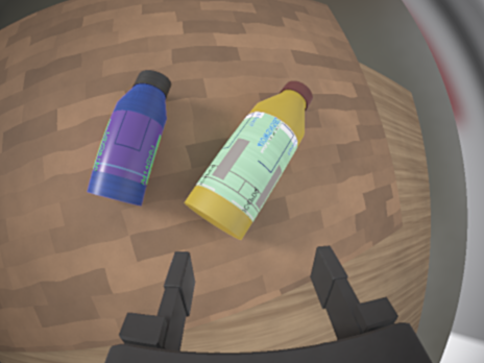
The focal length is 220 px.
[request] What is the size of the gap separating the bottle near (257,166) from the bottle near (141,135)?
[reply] about 1.2 inches
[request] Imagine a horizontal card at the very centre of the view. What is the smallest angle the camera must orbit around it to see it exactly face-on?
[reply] about 20 degrees
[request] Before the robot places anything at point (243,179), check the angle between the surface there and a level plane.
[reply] about 7 degrees
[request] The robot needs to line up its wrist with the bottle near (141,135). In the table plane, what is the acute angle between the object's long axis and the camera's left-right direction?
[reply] about 77 degrees
